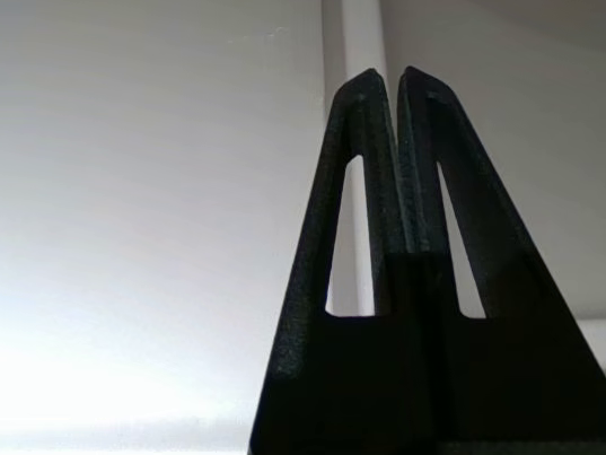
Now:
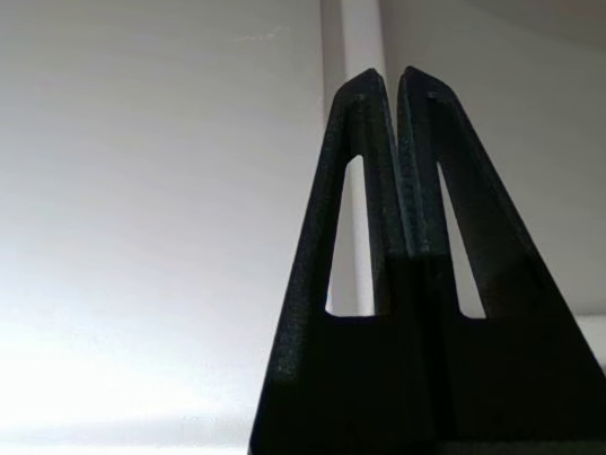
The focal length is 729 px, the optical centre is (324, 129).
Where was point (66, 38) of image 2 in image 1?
[65, 38]
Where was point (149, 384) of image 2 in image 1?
[149, 386]
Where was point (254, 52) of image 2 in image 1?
[255, 52]
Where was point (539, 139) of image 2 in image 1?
[542, 139]
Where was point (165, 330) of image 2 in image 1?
[165, 332]
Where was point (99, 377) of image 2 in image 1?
[99, 379]
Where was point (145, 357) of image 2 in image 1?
[144, 359]
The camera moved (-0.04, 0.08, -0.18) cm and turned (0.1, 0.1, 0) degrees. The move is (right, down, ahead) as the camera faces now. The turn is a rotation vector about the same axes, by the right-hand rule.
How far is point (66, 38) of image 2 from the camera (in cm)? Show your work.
In image 1: (65, 38)
Lens distortion: small
With the camera's turn undone = (65, 38) rotated by (-0.1, -0.1, 0) degrees = (64, 39)
Parallax in x = 64 − 66 = -2 px, too small to triangulate
Depth ≈ 34.8 cm
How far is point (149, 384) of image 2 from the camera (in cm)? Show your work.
In image 1: (149, 386)
Lens distortion: small
With the camera's turn undone = (149, 386) rotated by (-0.1, -0.1, 0) degrees = (148, 388)
Parallax in y = 388 − 384 = 4 px, too small to triangulate
Depth ≈ 25.8 cm
